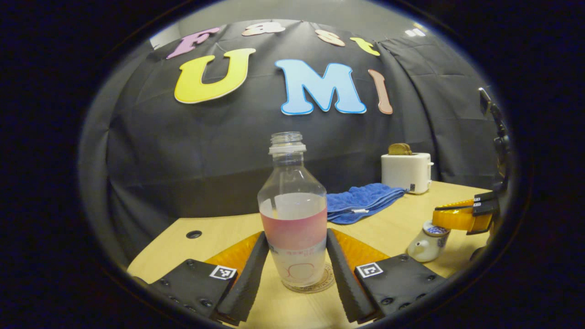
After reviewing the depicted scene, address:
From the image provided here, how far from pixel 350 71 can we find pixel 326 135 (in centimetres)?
42.6

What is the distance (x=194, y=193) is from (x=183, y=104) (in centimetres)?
39.6

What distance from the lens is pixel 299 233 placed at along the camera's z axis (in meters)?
0.10

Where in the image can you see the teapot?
[425, 246]

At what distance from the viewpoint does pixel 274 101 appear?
47.4 cm

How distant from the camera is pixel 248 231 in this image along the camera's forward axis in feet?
1.20

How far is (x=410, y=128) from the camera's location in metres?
0.62

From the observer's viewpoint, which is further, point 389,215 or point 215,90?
point 215,90

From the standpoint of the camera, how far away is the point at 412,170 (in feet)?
1.41

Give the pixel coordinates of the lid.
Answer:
(437, 229)

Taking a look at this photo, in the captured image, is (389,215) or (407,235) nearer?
(407,235)

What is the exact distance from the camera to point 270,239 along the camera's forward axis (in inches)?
4.34

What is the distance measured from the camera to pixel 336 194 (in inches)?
20.70

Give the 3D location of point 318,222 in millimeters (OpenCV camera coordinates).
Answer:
(19, 50, 105)

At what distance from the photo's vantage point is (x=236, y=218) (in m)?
0.45

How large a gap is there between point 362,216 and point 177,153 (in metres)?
0.67

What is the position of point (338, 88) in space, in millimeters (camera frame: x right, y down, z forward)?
(195, -378, 520)

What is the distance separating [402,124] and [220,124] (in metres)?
0.88

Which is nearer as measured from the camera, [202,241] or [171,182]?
[202,241]
